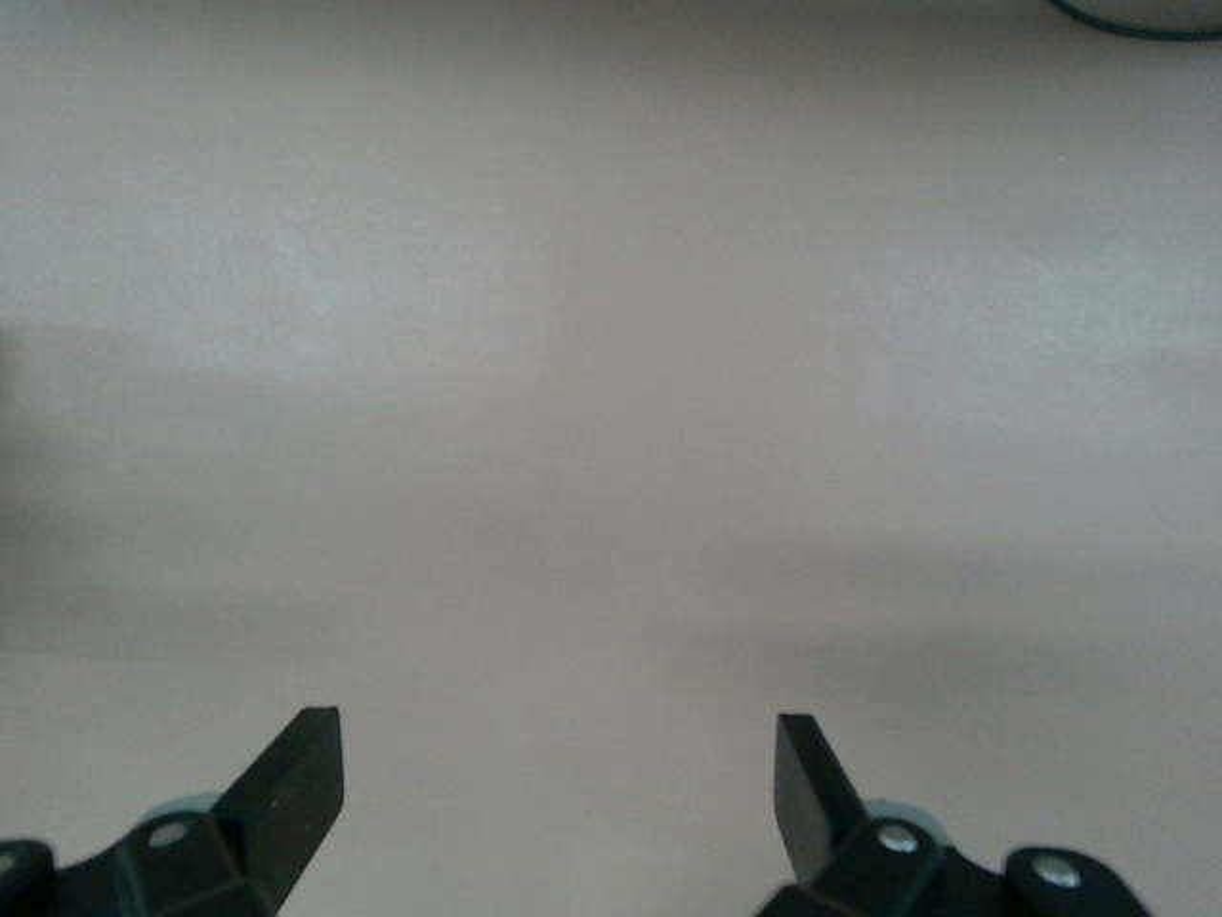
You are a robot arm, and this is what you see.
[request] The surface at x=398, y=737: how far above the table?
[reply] 0.00 m.
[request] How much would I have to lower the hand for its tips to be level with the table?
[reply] 0.39 m.
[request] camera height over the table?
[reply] 0.55 m.
